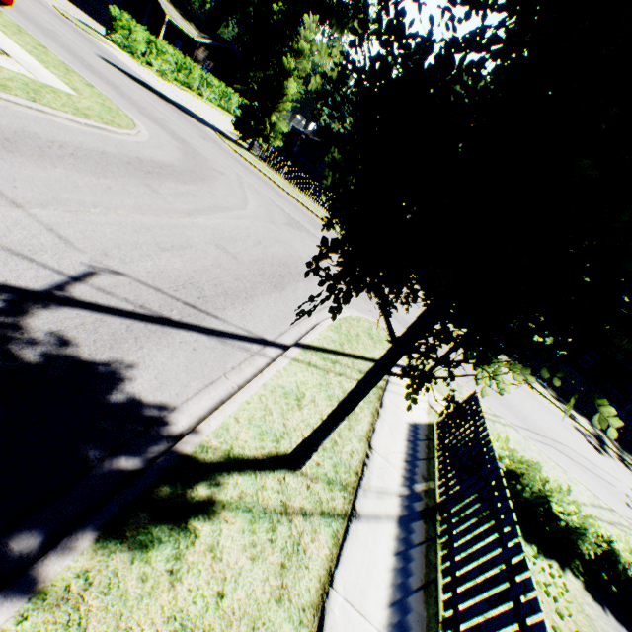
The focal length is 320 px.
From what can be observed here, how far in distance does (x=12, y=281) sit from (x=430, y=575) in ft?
20.5

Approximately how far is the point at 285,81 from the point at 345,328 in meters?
21.8

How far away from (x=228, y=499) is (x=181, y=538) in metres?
0.57

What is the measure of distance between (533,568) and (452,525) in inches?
95.0

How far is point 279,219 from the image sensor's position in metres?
13.7

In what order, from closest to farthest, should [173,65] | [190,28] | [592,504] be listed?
1. [592,504]
2. [173,65]
3. [190,28]

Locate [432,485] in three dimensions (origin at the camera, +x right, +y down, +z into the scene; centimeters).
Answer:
(198, 288, 538)

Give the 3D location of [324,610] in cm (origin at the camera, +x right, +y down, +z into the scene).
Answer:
(8, 276, 296)

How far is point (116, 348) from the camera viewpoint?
394 cm

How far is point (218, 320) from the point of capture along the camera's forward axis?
5.62 meters

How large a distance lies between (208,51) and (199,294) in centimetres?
4788

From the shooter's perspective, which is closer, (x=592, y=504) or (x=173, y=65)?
(x=592, y=504)

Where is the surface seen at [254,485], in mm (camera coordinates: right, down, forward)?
(-683, 1875, 3498)

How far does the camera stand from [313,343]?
6781 millimetres

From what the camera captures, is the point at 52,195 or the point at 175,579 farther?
the point at 52,195

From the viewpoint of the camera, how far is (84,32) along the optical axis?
21859 mm

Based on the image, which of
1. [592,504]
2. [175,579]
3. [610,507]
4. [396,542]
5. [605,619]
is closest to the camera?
[175,579]

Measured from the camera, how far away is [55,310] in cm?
385

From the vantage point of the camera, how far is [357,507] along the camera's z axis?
4.12 m

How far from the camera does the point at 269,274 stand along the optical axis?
27.9ft

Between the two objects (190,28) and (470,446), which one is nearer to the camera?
(470,446)

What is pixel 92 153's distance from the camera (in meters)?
7.83

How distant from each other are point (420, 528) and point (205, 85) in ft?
142
